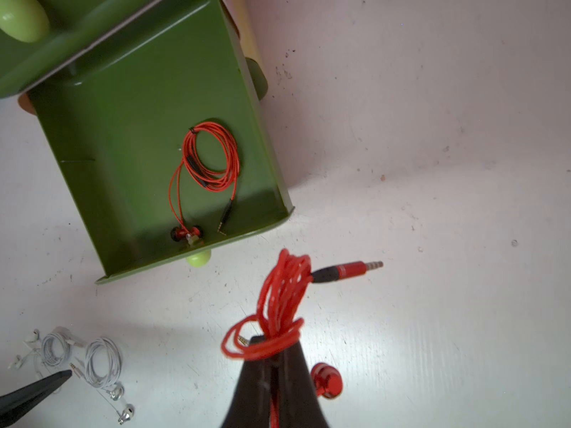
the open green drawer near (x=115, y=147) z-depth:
25.0 centimetres
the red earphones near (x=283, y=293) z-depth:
8.6 centimetres
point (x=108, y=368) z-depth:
34.0 centimetres
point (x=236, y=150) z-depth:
23.0 centimetres
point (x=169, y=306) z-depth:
32.2 centimetres
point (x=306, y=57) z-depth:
28.6 centimetres
